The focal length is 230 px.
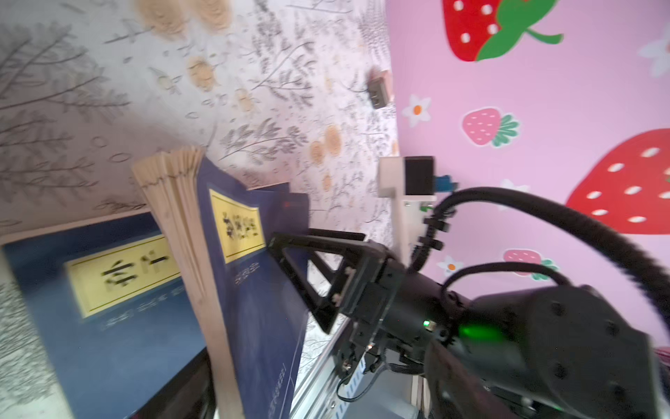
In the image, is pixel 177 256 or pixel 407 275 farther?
pixel 407 275

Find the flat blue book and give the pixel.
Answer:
[127, 326]

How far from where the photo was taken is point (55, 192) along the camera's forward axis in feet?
0.405

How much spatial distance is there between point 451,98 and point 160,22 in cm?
49.9

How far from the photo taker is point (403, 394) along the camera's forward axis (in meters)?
0.609

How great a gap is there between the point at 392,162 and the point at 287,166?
4.47 inches

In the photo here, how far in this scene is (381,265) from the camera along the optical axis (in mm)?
164

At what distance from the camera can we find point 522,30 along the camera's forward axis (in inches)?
15.19

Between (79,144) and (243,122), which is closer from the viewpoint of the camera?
(79,144)

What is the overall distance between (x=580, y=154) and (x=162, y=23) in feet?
1.967

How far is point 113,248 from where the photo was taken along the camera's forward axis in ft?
0.450

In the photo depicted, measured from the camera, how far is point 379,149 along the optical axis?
436 millimetres

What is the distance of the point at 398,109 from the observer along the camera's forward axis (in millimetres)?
541

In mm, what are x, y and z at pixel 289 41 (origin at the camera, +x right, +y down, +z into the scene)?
(-38, -177, 247)

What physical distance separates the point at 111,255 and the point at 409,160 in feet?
0.696

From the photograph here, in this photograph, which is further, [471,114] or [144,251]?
[471,114]

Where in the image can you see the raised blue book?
(253,291)

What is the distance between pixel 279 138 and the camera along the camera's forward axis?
243mm

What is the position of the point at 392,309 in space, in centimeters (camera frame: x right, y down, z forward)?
(5.3, 6.6, 18.4)
